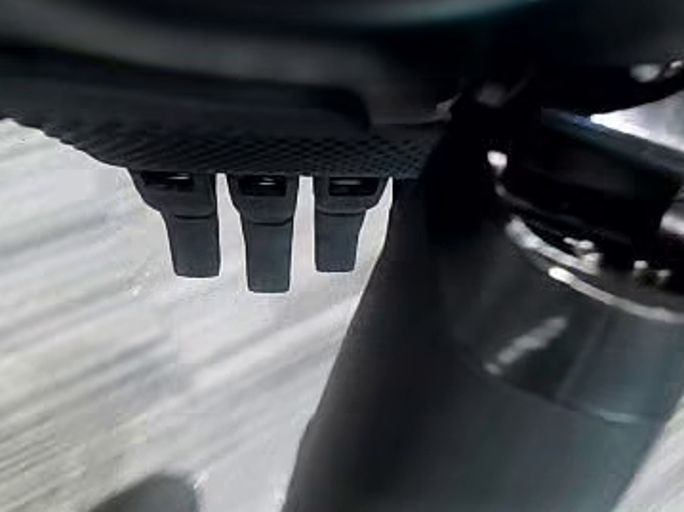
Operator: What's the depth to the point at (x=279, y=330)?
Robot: 576mm
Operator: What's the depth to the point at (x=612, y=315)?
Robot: 43mm
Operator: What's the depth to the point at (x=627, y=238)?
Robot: 56mm
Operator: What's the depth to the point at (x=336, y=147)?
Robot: 78mm
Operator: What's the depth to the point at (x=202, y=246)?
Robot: 162mm
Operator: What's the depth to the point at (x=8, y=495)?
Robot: 466mm
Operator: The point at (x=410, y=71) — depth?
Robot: 60mm
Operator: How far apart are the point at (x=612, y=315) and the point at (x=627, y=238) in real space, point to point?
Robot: 17mm
